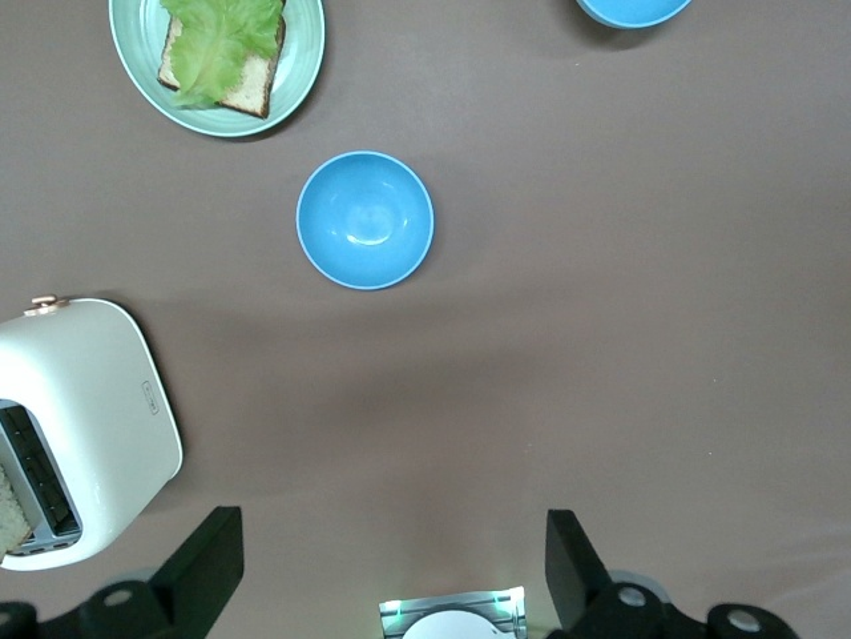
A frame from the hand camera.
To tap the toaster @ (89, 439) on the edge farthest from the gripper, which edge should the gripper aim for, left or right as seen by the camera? Left
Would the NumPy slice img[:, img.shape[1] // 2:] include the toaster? No
